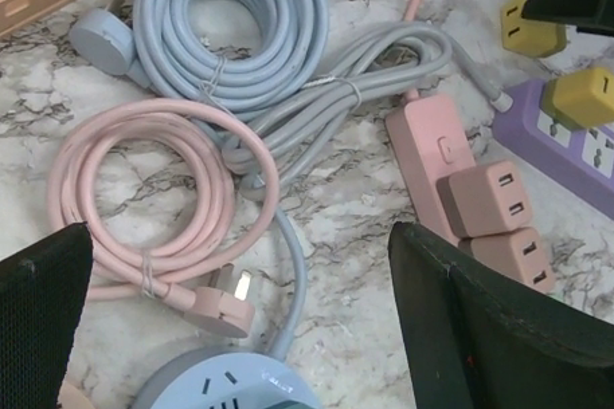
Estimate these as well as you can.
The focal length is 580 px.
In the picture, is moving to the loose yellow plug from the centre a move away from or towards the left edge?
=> away from
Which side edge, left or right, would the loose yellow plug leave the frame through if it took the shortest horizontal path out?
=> right
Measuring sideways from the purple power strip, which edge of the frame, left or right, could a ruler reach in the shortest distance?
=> right
